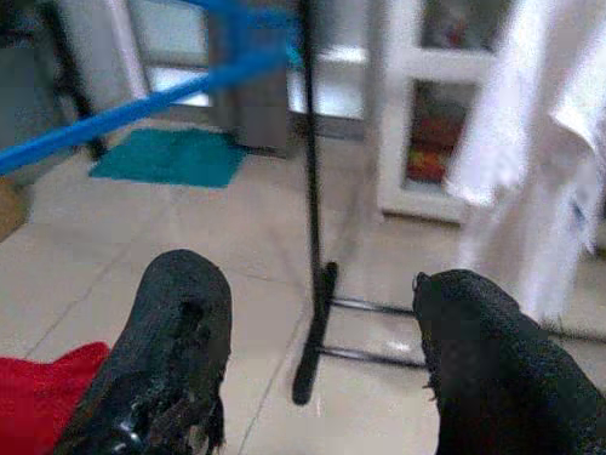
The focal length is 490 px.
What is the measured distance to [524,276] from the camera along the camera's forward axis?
688mm

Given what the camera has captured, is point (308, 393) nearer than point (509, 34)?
No

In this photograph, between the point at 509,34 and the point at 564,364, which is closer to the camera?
the point at 564,364

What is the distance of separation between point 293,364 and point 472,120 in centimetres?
60.2

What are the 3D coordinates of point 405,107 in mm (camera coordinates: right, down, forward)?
(224, -262, 1076)

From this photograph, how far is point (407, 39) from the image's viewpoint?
998 millimetres

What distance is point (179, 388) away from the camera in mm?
62

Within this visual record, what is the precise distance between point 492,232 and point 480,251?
0.035 metres

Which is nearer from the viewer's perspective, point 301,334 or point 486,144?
point 486,144

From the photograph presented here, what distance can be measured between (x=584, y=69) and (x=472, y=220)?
8.66 inches

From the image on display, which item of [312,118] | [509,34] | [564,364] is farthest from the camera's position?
[312,118]

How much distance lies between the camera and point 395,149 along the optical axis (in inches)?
44.88

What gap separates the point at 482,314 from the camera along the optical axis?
7.8 centimetres

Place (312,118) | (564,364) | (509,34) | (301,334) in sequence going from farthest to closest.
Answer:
1. (301,334)
2. (312,118)
3. (509,34)
4. (564,364)

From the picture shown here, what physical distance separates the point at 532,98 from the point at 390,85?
0.542 meters

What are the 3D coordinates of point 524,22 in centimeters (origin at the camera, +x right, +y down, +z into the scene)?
(23.3, -21.6, 52.2)

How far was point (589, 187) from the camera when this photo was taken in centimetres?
60.5

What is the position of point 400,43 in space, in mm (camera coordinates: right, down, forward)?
(199, -376, 1006)

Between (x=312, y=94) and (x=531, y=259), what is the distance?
389 mm

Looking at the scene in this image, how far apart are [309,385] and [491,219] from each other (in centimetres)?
47.2

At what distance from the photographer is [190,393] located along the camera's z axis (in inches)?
2.51

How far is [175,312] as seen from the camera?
2.85 inches

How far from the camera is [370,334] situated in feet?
3.342
